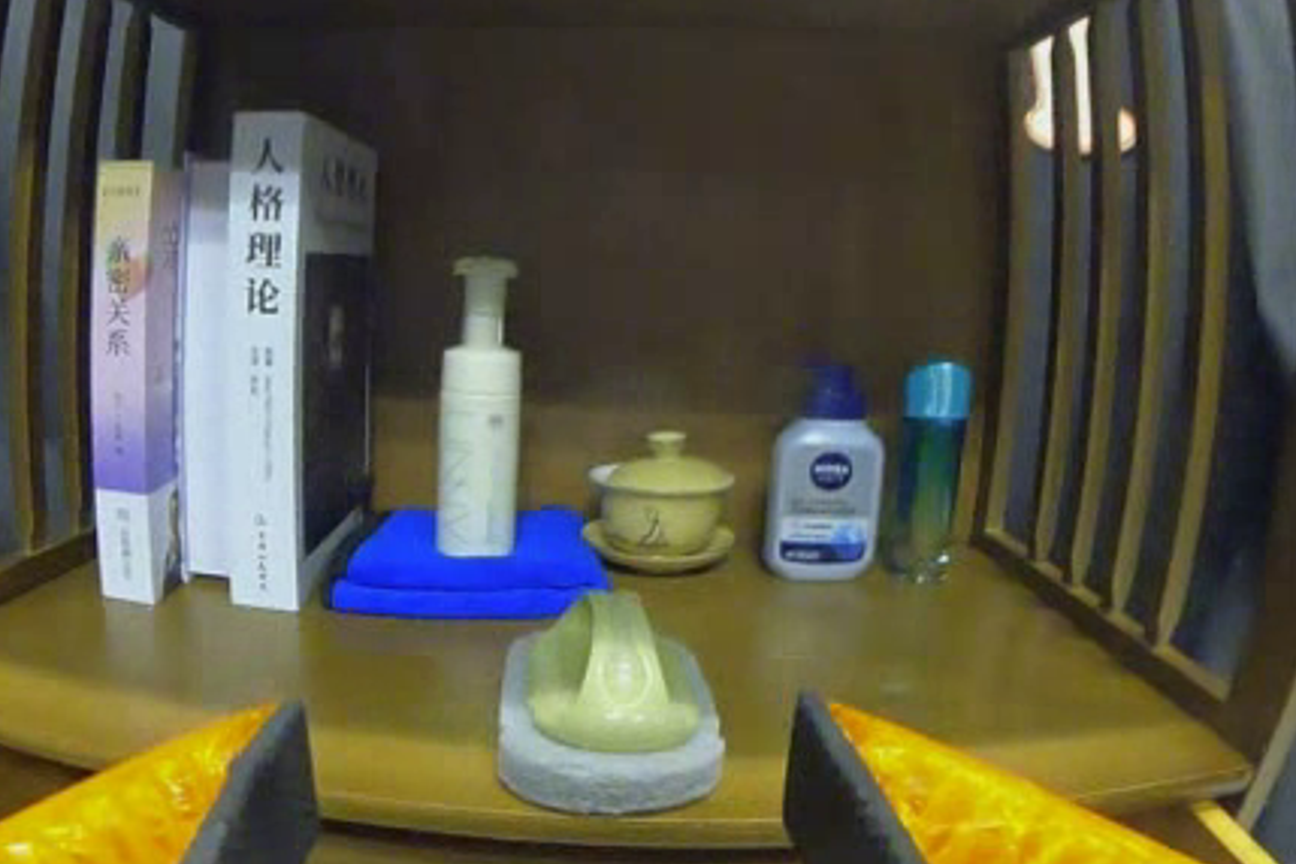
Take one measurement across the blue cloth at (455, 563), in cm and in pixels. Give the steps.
True size ≈ 12.6 cm
Edges: (348, 563), (602, 563)
Apparent size = 602 - 348 = 254 px
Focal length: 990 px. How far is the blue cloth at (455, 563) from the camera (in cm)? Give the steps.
Distance from the camera = focal length × true size / apparent size = 990 × 12.6 / 254 = 49.1 cm
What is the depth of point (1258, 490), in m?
0.903
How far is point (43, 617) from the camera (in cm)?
39.8
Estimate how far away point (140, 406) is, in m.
0.429
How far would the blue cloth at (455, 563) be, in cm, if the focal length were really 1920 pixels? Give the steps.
Distance from the camera = focal length × true size / apparent size = 1920 × 12.6 / 254 = 95.2 cm
